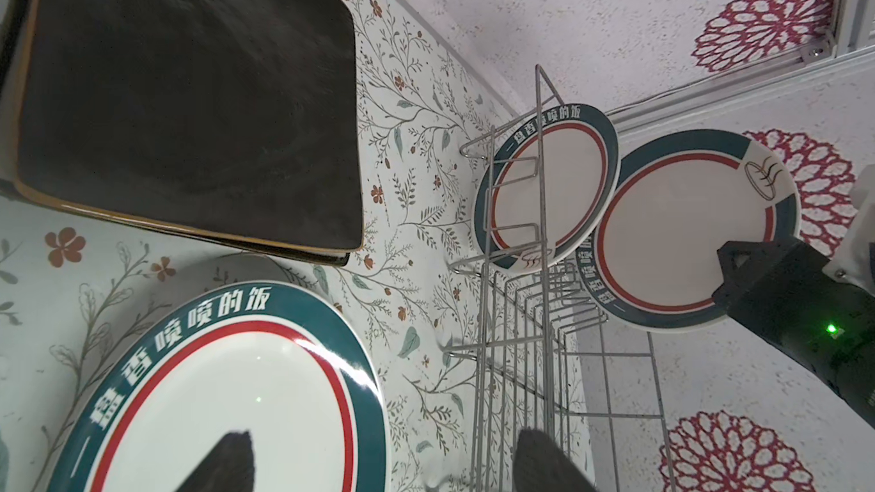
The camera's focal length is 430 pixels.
how far r the fingers from the round teal-rimmed plate seen at (581,136)
(in cm) Digits only.
Answer:
41.2
